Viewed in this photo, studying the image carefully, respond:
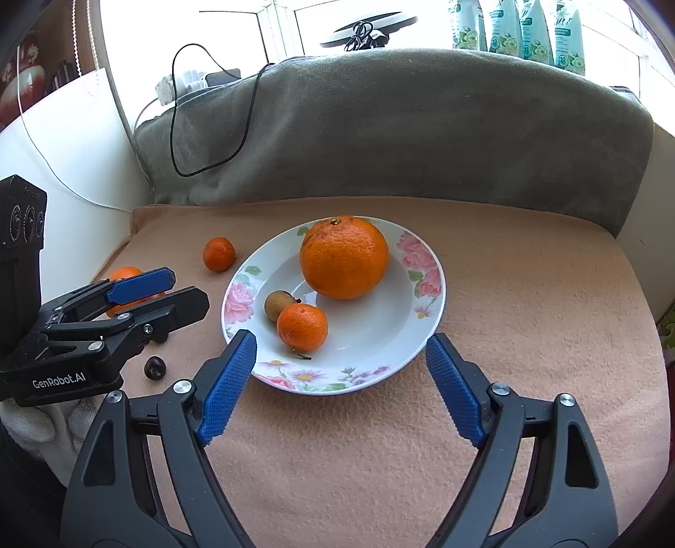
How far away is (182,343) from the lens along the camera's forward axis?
0.708 ft

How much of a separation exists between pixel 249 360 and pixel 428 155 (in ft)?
0.83

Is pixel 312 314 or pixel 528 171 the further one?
pixel 528 171

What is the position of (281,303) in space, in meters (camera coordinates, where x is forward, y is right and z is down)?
(0.200, -0.045, 0.030)

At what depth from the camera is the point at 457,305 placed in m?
0.20

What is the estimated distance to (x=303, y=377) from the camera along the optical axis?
15.2 centimetres

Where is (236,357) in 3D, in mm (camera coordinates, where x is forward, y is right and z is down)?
(88, -38, 34)

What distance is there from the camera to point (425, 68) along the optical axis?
0.18 m

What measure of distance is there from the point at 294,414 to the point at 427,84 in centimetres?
29.8

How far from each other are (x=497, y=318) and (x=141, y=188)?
638 mm

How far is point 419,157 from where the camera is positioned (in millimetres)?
252

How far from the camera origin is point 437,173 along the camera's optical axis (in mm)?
261

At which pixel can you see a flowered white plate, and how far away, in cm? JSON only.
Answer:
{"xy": [422, 321], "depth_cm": 16.5}

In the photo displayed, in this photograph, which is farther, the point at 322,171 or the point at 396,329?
the point at 322,171

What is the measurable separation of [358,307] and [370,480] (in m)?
0.13

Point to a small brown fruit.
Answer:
[277,304]

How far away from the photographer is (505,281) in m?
0.20

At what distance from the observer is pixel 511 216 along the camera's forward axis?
0.25m

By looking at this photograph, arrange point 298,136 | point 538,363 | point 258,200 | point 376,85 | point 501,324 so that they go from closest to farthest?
point 538,363 → point 501,324 → point 376,85 → point 298,136 → point 258,200

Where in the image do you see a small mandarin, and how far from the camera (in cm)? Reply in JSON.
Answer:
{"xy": [302, 328], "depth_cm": 16.8}

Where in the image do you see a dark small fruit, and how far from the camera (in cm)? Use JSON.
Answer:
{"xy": [154, 366], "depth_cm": 18.0}
